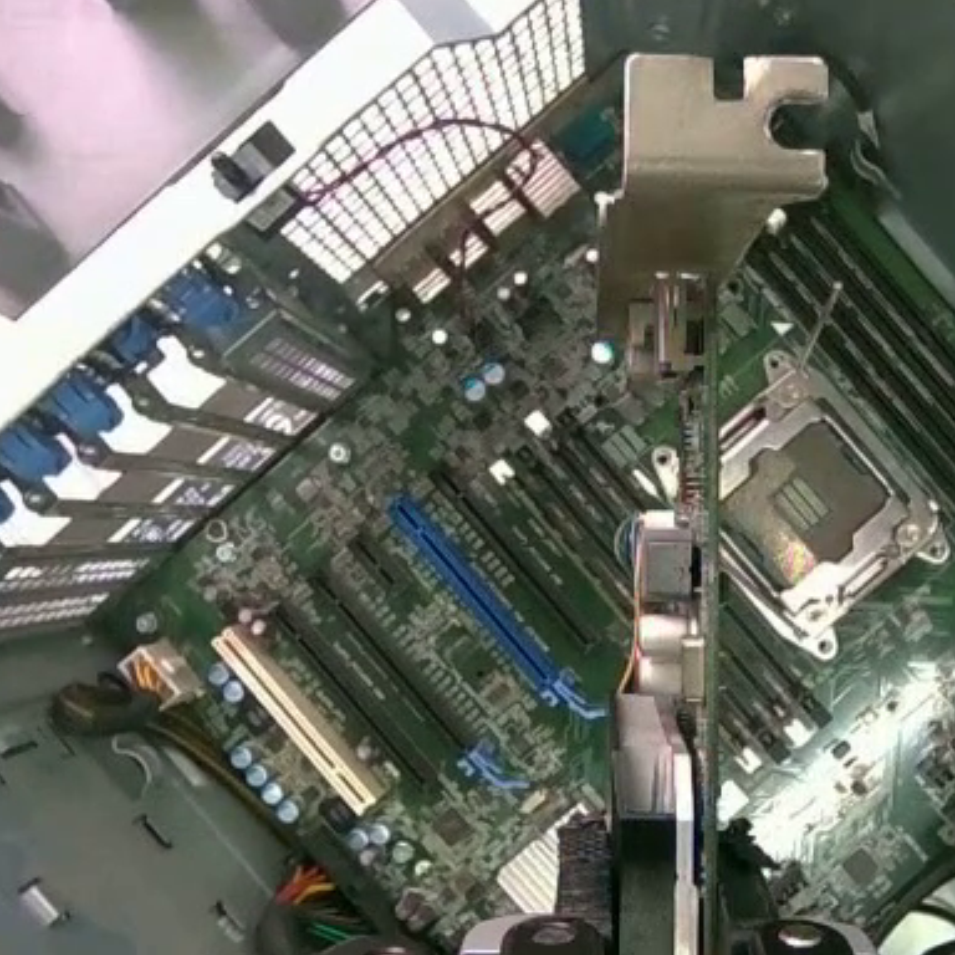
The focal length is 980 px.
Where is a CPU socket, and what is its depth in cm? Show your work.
Pixel: (826, 516)
Opposite edges: (732, 423), (873, 586)
Apparent span = √((873 − 732)² + (586 − 423)²) = 216 px
Actual span ≈ 8.1 cm
Distance from the camera = focal length × actual span / apparent span = 980 × 8.1 / 216 = 36.8 cm
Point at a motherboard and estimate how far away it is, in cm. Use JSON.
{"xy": [396, 622], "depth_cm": 37.6}
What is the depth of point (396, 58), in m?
0.222
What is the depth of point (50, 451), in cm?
25.8
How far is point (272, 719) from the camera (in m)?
0.374
